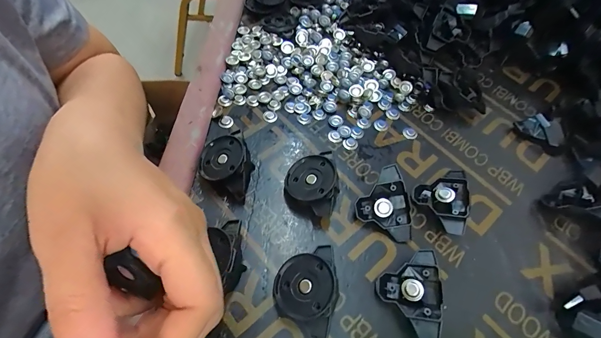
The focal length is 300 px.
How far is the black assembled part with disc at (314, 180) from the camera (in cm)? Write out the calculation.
Endpoints: (323, 152), (323, 217)
Physical size ~ 5.5 cm
Size in pixels = 217 - 152 = 65 px
Distance = focal length * physical size / size in pixels = 300 * 5.5 / 65 = 25.4 cm
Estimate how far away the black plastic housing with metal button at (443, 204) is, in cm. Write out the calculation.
Endpoints: (450, 170), (450, 234)
Physical size ~ 5.4 cm
Size in pixels = 234 - 170 = 64 px
Distance = focal length * physical size / size in pixels = 300 * 5.4 / 64 = 25.3 cm
